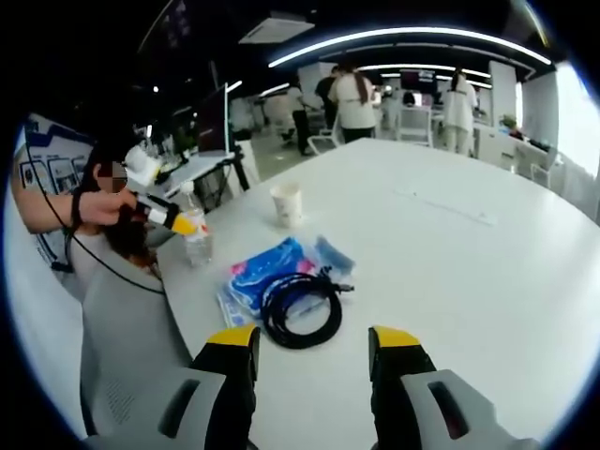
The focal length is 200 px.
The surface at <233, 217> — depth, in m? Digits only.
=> 0.53
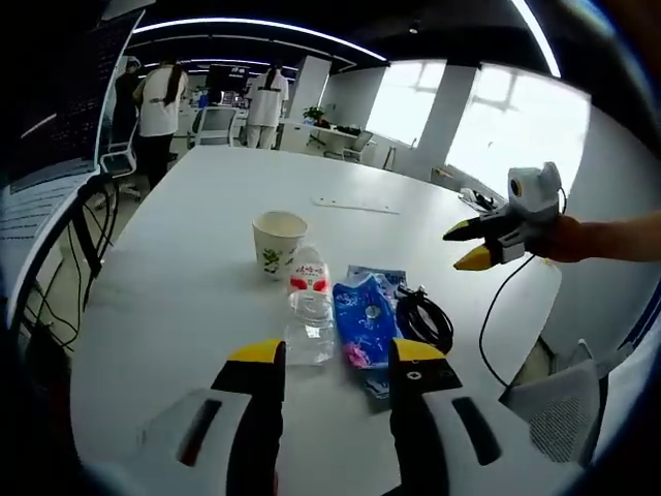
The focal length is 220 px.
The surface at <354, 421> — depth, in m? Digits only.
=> 0.17
